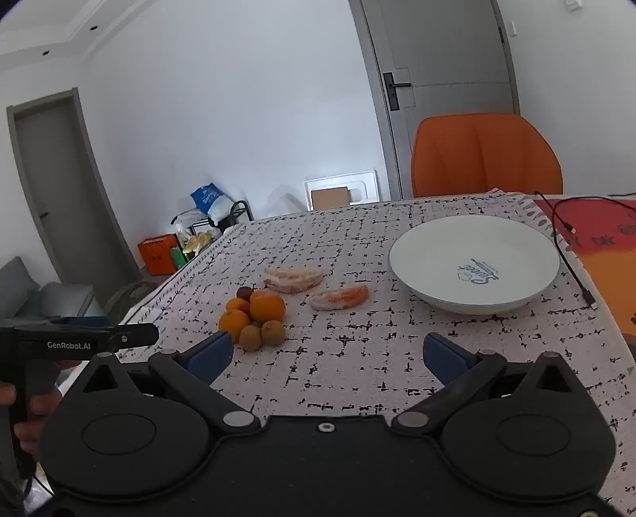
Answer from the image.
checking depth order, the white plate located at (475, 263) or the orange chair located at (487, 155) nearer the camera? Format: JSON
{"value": "white plate"}
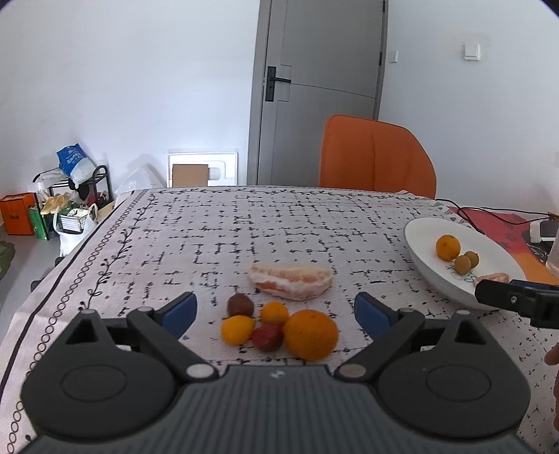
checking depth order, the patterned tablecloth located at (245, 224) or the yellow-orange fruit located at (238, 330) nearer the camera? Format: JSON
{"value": "yellow-orange fruit"}
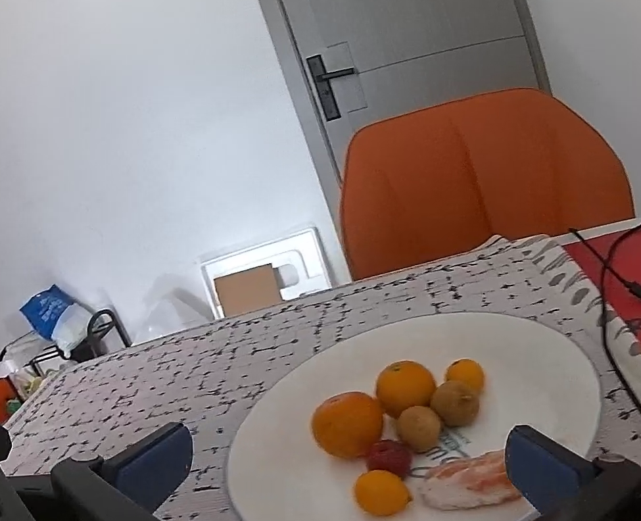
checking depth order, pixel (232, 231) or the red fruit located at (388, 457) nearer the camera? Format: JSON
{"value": "red fruit located at (388, 457)"}
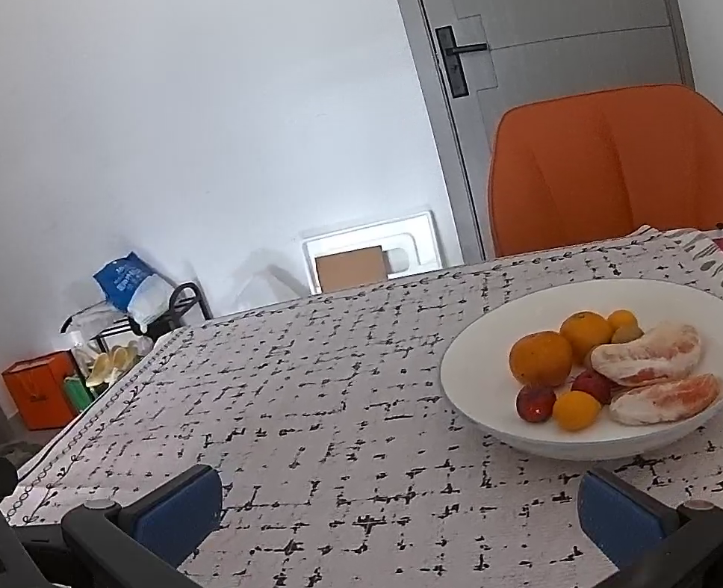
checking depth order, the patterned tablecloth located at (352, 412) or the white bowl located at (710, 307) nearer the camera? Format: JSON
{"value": "white bowl"}
